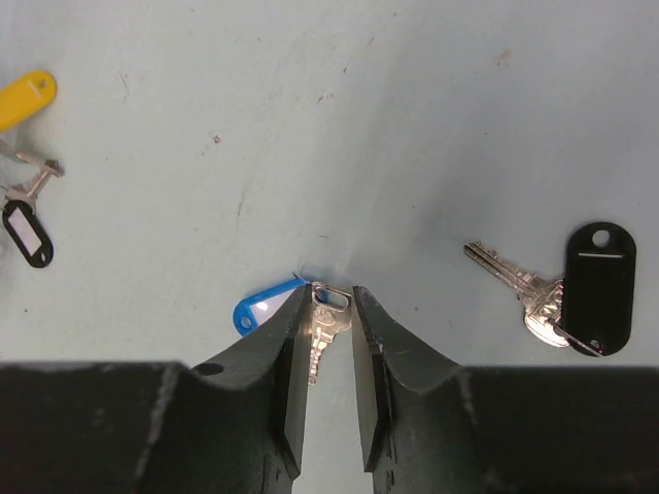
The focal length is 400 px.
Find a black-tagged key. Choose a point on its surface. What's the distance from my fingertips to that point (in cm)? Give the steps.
Where the fingertips would meet: at (330, 295), depth: about 14.9 cm
Black-tagged key: at (600, 254), depth: about 14.3 cm
Ahead = object depth - fingertip depth = 14.3 - 14.9 = -0.6 cm
Right of the fingertips: about 9.7 cm
Down from the fingertips: about -1.5 cm
Distance = sqrt(ahead^2 + right^2 + down^2) = sqrt((-0.6)^2 + 9.7^2 + (-1.5)^2) = 9.8 cm
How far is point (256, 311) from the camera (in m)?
0.192
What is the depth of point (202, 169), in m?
0.202
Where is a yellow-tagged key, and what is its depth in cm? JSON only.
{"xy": [31, 93], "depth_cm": 23.0}
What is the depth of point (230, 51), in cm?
19.3
